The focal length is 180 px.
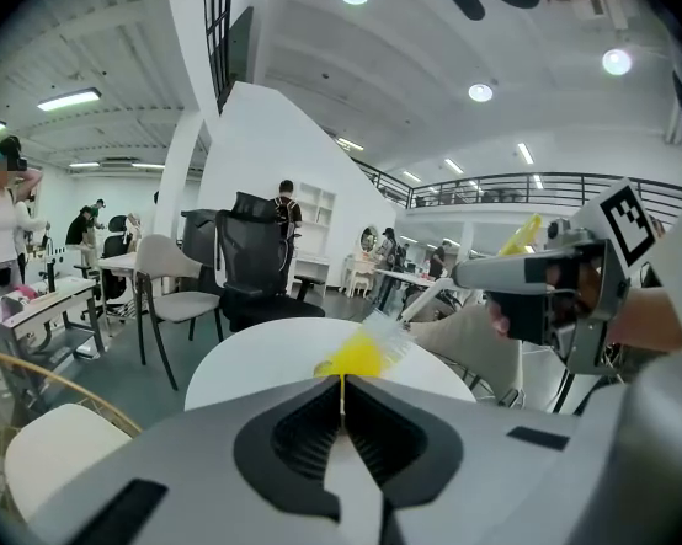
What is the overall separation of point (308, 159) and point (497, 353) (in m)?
3.667

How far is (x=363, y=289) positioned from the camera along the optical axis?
4.048 m

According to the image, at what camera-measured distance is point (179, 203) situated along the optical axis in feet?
5.914

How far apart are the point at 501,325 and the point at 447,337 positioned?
666 millimetres

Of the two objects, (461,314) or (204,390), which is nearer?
(204,390)

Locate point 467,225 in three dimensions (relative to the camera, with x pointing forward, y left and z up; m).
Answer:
(4.190, -3.227, 1.244)

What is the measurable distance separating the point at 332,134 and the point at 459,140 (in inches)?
194.76

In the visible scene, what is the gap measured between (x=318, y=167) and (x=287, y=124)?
97.8 cm

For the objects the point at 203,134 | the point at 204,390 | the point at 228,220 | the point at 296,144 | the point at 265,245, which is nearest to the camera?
the point at 204,390

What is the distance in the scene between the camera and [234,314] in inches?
34.03

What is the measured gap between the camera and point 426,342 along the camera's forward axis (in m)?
0.750

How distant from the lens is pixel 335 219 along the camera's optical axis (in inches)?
138.80

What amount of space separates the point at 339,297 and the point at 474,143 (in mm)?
6921

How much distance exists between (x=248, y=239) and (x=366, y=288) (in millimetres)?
3057

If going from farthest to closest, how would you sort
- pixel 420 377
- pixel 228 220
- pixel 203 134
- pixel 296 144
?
pixel 296 144 > pixel 203 134 > pixel 228 220 > pixel 420 377

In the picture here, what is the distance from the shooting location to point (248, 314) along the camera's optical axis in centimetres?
89.8

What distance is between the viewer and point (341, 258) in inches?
148.26

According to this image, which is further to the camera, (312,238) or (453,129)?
(453,129)

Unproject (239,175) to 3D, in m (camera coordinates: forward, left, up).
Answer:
(2.659, 1.648, 1.606)

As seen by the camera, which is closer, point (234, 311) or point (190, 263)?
point (234, 311)

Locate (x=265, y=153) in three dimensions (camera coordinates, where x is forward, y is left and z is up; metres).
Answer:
(2.755, 1.272, 2.034)

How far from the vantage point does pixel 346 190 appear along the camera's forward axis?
3533 mm

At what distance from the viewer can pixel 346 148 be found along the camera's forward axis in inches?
297.46
